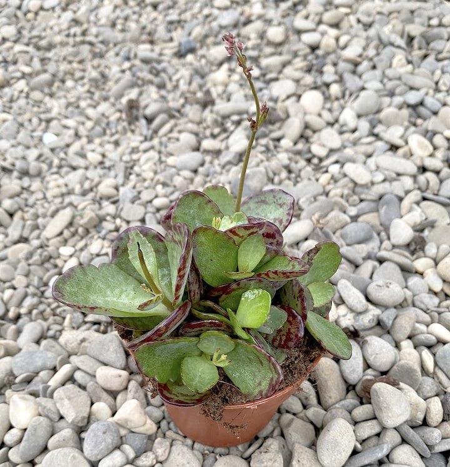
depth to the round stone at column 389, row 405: 0.38 m
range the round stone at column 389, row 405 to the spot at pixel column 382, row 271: 0.11 m
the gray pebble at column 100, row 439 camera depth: 0.39 m
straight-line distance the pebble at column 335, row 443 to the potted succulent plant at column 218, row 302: 0.11 m
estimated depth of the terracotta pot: 0.35 m
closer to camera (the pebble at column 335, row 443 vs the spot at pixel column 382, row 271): the pebble at column 335, row 443
